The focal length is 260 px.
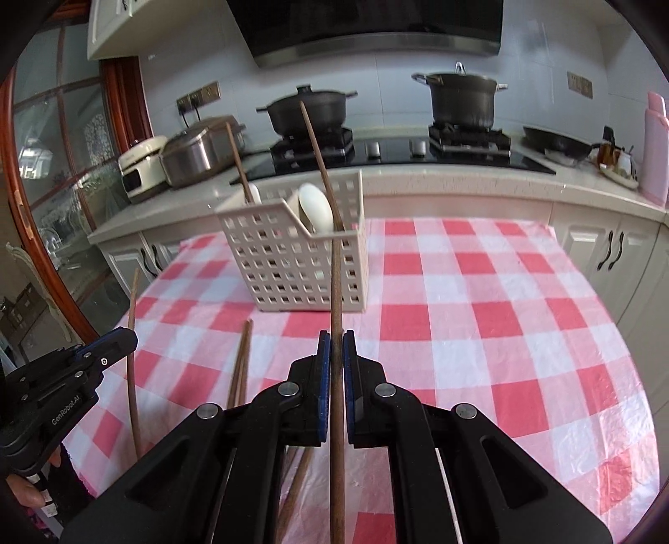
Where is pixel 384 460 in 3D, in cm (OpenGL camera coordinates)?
(3.9, -14.5, -16.4)

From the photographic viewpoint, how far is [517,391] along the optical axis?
181 mm

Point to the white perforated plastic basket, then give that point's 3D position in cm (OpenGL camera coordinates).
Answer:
[292, 255], at (-4.5, 2.2, -26.4)

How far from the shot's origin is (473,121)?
20.21 inches

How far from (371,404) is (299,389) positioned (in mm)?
24

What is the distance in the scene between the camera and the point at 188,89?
2.706ft

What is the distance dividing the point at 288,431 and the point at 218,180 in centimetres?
77.8

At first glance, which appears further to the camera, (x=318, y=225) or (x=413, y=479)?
(x=318, y=225)

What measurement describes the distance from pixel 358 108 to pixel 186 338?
96.3 cm

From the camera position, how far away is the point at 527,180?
0.37 m

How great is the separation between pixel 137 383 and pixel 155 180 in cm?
88.0

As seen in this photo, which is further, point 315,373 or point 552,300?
point 552,300

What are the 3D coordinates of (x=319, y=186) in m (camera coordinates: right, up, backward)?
(-0.019, 0.105, -0.290)

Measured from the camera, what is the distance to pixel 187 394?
0.23 metres

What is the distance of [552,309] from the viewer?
244 mm

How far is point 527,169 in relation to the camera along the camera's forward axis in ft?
1.39

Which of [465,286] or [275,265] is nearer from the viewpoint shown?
[275,265]

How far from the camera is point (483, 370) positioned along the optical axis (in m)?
0.21
